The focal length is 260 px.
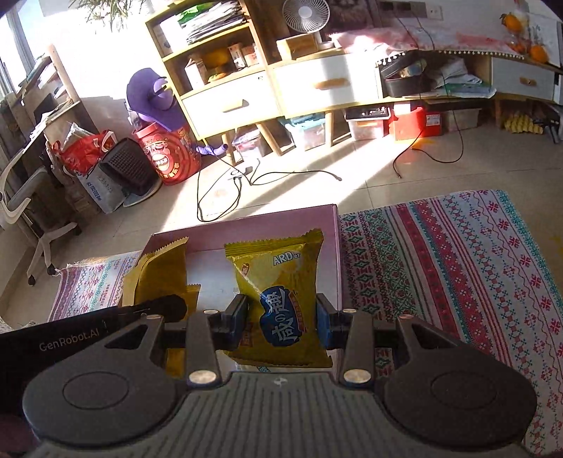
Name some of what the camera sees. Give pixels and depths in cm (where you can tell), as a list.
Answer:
- blue label (280, 320): 11.9 cm
- patterned woven cloth (457, 268): 21.4 cm
- pink box (331, 218)

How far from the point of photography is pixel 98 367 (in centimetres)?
5.0

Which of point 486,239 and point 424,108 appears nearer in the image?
point 486,239

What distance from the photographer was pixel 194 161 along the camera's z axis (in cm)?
120.3

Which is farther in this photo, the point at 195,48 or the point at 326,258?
the point at 195,48

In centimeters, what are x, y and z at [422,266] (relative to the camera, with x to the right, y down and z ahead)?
(14.2, 2.6, 23.1)

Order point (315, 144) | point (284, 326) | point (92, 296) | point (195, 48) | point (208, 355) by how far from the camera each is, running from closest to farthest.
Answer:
1. point (208, 355)
2. point (284, 326)
3. point (92, 296)
4. point (195, 48)
5. point (315, 144)

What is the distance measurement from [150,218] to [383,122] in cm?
110.6

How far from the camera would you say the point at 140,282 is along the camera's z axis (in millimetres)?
162

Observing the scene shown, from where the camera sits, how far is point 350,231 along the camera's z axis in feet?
0.953

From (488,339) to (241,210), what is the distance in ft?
2.755

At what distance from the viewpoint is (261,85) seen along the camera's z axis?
0.835 metres

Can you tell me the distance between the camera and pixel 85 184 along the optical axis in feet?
3.749

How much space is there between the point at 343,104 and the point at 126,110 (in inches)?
45.15

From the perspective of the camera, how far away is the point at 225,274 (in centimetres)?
29.4

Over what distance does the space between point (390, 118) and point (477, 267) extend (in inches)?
35.82

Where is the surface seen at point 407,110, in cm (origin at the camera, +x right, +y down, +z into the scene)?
(50.7, -51.0, 85.4)

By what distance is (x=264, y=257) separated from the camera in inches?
5.35
